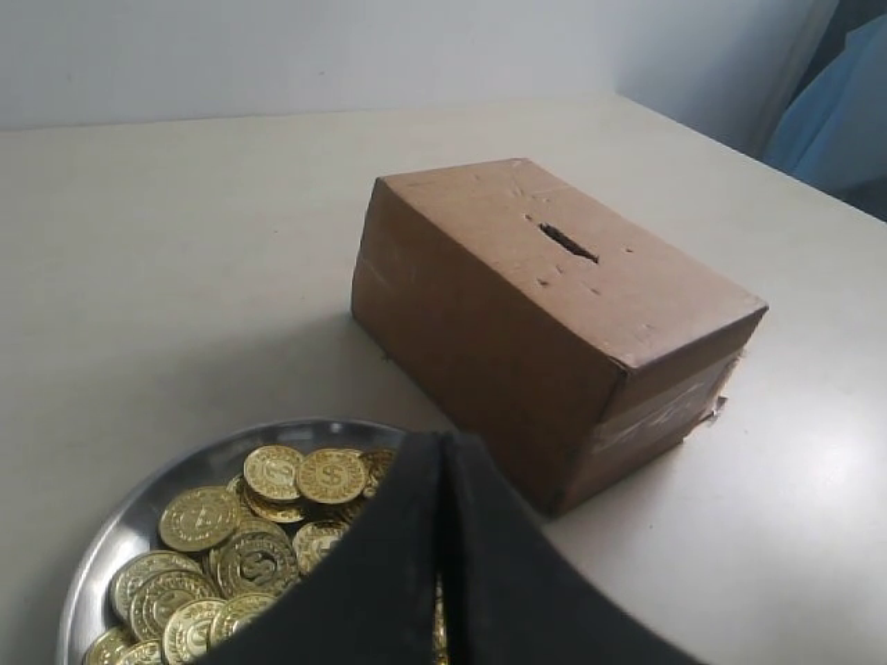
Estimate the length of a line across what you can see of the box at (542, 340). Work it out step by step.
True span ≈ 23.7 cm
Opposite edges: (362, 233), (691, 429)
Span in the image = sqrt((691 - 362)^2 + (429 - 233)^2) = 383 px
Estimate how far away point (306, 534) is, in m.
0.33
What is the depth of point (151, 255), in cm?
50.1
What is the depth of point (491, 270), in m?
0.35
